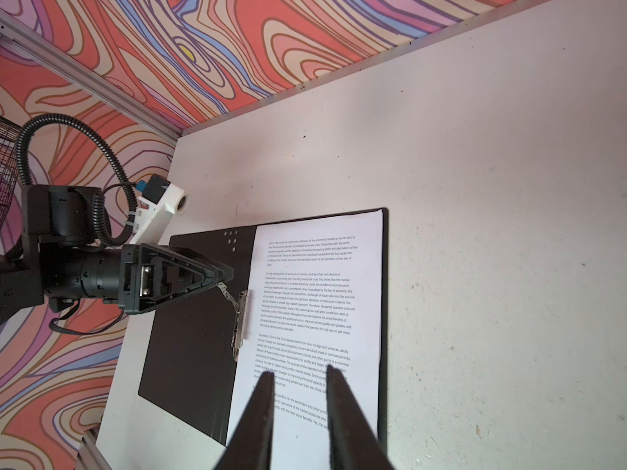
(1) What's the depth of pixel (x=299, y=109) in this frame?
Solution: 47 cm.
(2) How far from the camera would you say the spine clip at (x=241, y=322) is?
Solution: 40 cm.
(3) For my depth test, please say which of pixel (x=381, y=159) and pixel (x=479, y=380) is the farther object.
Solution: Pixel (x=381, y=159).
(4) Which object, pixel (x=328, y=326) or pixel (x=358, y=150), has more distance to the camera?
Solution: Pixel (x=358, y=150).
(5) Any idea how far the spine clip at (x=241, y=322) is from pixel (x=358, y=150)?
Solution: 29 cm.
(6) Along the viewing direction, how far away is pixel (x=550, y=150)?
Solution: 26 cm.
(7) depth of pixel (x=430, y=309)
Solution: 28 cm.
